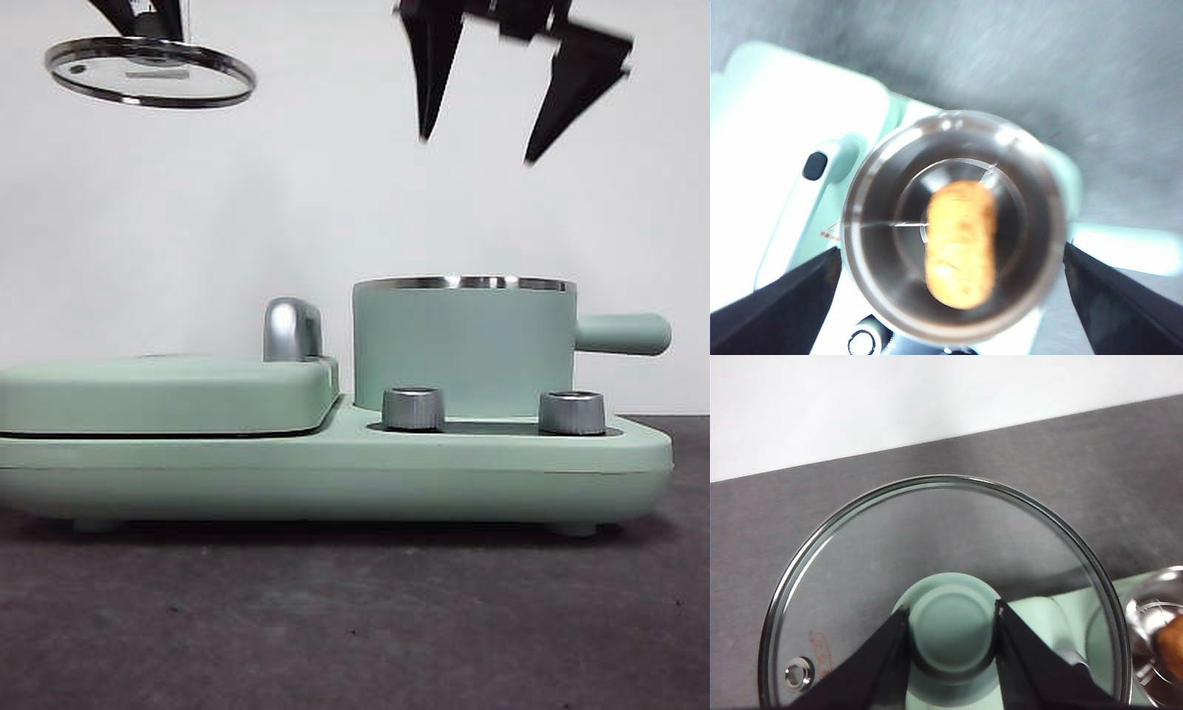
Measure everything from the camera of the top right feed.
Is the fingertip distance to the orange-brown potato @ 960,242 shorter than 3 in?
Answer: no
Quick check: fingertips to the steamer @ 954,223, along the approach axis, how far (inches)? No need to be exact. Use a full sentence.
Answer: The approach depth from the fingertips to the steamer @ 954,223 is about 3 in.
